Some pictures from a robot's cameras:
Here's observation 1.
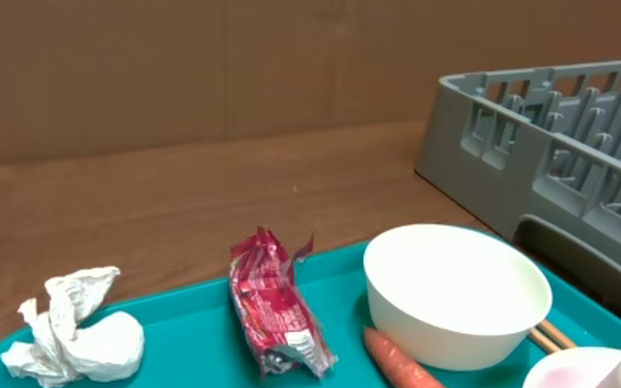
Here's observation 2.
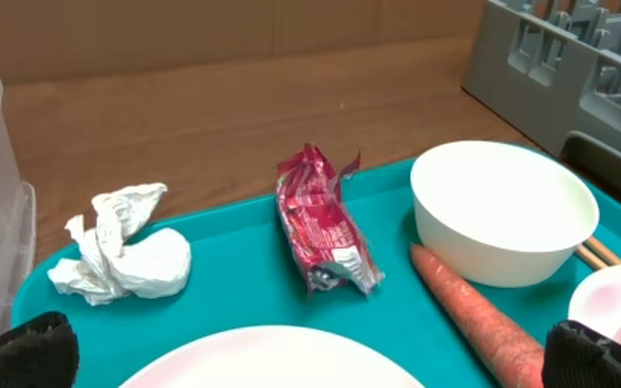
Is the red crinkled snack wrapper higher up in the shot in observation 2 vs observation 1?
yes
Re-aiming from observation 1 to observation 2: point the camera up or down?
down
